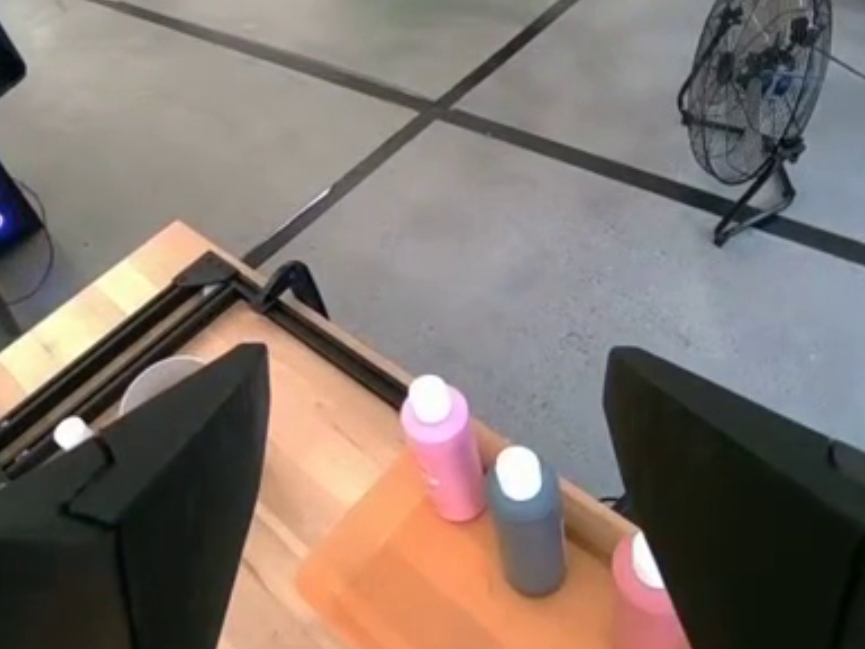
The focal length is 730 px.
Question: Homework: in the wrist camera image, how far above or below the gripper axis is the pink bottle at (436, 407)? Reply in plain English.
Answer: 0.227 m down.

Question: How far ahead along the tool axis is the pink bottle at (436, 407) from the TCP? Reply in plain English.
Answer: Approx. 0.346 m.

